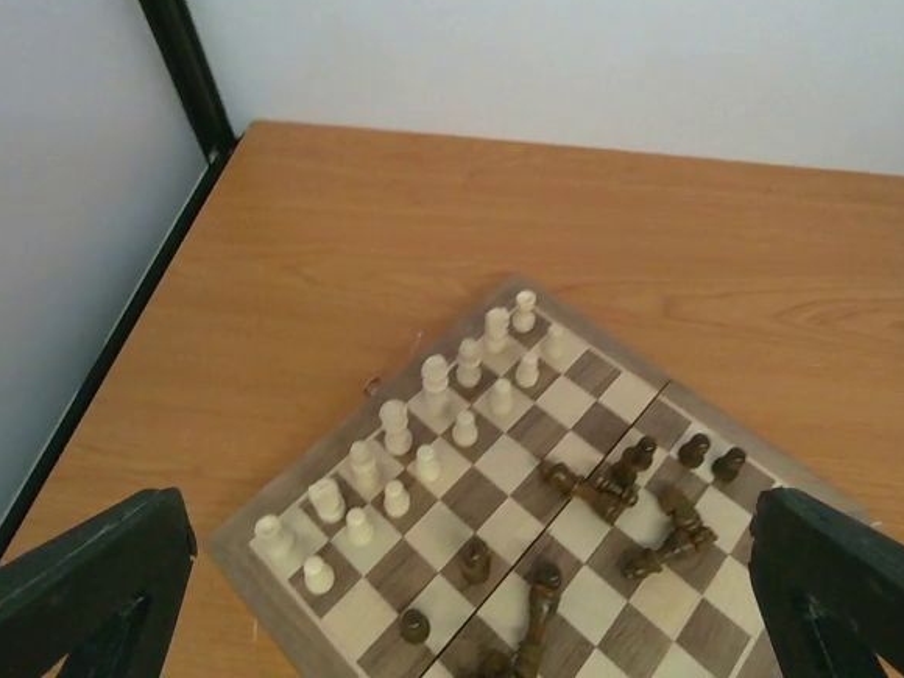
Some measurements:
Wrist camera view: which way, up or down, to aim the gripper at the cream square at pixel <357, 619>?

down

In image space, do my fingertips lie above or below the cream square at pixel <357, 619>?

above

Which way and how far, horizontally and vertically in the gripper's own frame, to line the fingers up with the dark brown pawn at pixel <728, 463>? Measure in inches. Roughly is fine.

6 right / 7 down

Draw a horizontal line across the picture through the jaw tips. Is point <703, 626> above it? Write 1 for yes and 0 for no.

0

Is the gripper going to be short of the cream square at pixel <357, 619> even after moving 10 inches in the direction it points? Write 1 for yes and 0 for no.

0

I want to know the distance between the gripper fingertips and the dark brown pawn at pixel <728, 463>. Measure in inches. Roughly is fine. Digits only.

13

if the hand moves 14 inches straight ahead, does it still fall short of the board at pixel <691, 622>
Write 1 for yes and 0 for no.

0

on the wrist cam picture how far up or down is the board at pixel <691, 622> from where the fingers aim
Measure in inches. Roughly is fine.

9 down

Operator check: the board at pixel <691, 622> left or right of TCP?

right

